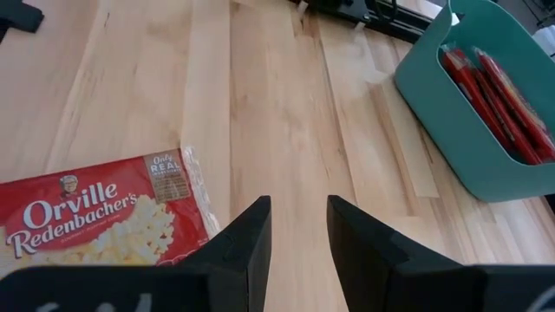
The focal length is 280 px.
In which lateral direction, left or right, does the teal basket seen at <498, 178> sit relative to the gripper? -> Measured against the claw, the teal basket seen at <498, 178> lies right.
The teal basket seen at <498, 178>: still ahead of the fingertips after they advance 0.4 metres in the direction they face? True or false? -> False
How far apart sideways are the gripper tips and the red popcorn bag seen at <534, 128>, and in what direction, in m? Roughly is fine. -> In the left-right direction, the red popcorn bag seen at <534, 128> is displaced from the claw by 0.31 metres to the right.
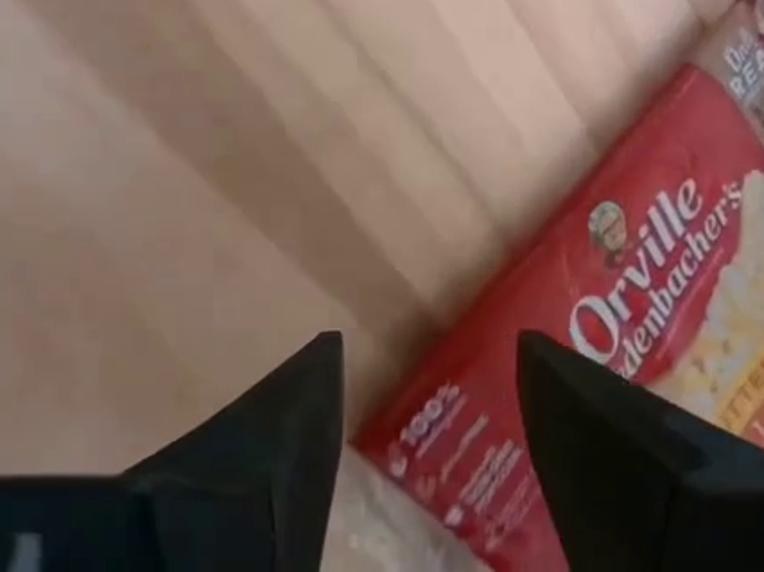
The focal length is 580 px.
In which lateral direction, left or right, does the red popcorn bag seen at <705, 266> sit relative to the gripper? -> Measured against the claw, the red popcorn bag seen at <705, 266> lies right.
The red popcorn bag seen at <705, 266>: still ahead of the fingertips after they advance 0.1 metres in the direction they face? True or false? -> False
